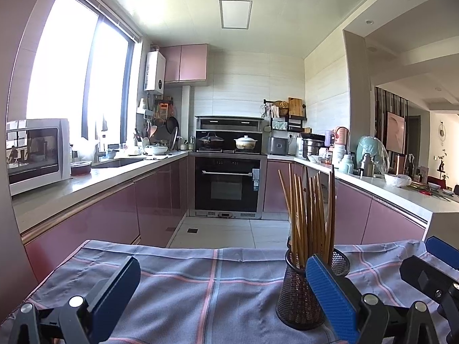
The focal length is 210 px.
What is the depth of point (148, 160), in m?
1.401
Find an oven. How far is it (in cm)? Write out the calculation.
Position in the image: (227, 183)
Edges: (192, 184), (264, 187)
Apparent span = √((264 - 192)² + (187 - 184)²) = 72 px
Actual span ≈ 85.9 cm
Depth = focal length · actual span / apparent span = 210 · 85.9 / 72 = 250.5 cm
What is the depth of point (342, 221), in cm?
120.6
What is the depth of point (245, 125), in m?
2.679
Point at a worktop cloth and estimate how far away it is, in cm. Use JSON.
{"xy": [199, 342], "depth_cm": 20.6}
